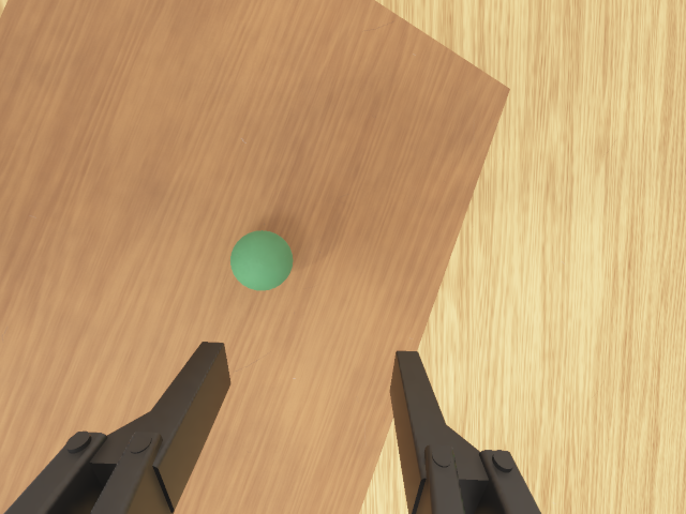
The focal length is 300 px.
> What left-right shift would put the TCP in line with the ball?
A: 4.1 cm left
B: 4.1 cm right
A: 4.1 cm left
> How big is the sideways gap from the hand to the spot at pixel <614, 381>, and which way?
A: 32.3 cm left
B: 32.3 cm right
B: 32.3 cm right
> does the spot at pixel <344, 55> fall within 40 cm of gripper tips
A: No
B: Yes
B: Yes
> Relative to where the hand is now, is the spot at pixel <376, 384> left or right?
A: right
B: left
A: right
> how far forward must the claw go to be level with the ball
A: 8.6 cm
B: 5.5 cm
A: 8.6 cm
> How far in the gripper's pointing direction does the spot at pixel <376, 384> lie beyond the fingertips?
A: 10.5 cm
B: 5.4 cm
A: 10.5 cm
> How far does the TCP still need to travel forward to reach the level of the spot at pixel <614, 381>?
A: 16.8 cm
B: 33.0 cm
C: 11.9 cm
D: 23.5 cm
A: 16.8 cm
